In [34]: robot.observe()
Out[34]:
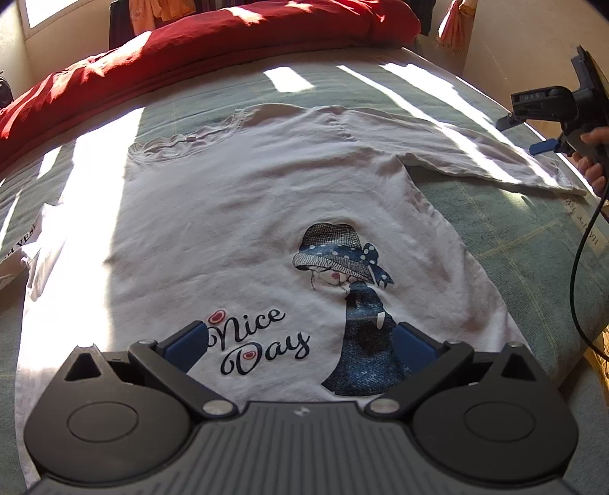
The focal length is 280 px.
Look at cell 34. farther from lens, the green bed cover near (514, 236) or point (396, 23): Point (396, 23).
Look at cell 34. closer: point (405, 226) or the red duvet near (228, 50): Point (405, 226).
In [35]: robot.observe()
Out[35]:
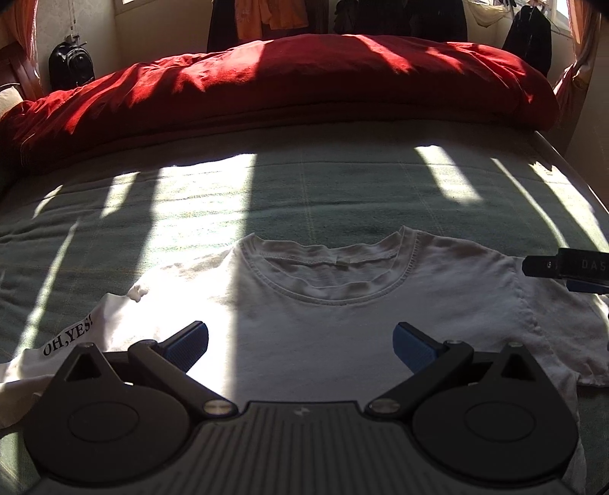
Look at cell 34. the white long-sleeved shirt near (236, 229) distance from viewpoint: 26 centimeters.
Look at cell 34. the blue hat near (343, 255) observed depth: 24 centimeters.
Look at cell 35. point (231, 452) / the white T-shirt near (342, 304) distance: 22 centimeters.
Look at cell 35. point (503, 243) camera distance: 30 centimeters.
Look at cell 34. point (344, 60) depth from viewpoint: 60 centimeters.
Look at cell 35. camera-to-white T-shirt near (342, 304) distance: 26 centimeters.
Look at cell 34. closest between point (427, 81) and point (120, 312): Point (120, 312).
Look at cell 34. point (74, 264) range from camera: 24 centimeters.
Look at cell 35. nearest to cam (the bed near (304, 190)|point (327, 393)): Point (327, 393).
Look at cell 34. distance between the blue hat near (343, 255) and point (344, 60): 62 centimeters.
